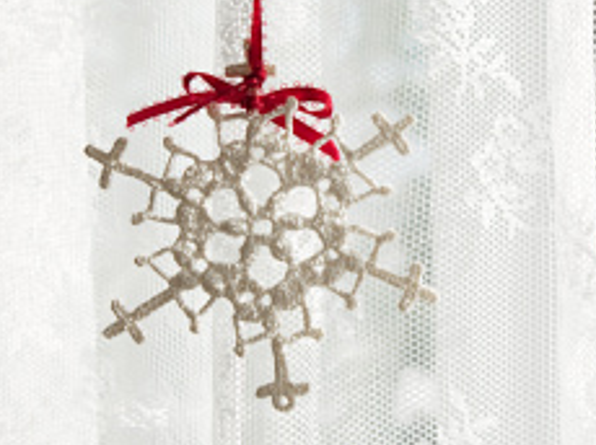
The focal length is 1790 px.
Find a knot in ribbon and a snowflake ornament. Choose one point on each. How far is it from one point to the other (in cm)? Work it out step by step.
Knot in ribbon: at (247, 102), depth ≈ 49.5 cm
Snowflake ornament: at (263, 231), depth ≈ 52.6 cm
Offset in the image plane ≈ 3.6 cm
Depth offset = 52.6 - 49.5 = 3.1 cm
Distance = sqrt(offset in the image plane^2 + depth offset^2) = sqrt(3.6^2 + 3.1^2) = 4.8 cm
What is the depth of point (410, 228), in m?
0.560
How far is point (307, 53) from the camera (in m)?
0.571
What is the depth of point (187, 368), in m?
0.614
